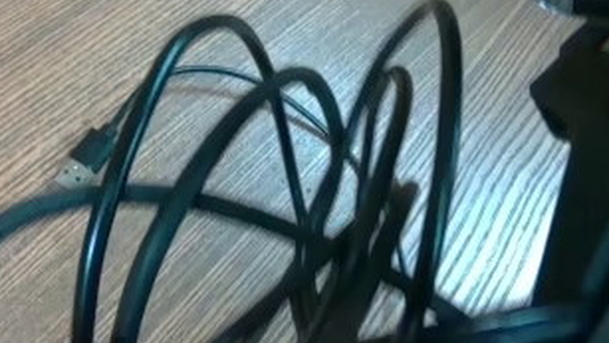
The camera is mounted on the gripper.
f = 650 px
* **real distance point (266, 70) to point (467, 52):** 6.1 in
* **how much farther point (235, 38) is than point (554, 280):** 9.3 in
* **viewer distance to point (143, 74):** 12.7 in
